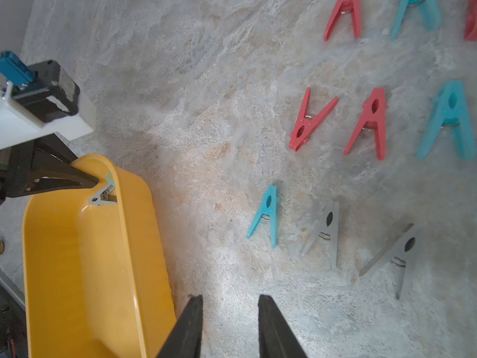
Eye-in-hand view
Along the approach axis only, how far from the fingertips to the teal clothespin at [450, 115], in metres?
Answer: 0.093 metres
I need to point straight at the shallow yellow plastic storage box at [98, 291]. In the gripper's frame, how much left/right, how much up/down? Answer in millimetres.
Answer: 183 millimetres left, then 152 millimetres down
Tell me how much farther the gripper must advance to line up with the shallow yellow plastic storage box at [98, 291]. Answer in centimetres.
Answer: 12.4 centimetres
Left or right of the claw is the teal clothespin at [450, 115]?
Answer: Right
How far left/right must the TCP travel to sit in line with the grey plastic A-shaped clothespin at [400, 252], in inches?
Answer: 5.0 inches right
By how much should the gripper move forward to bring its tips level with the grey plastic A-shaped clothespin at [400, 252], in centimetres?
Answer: 5.4 centimetres
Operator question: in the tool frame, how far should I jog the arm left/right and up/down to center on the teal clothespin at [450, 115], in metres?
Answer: 0.160 metres right, then 0.067 metres up
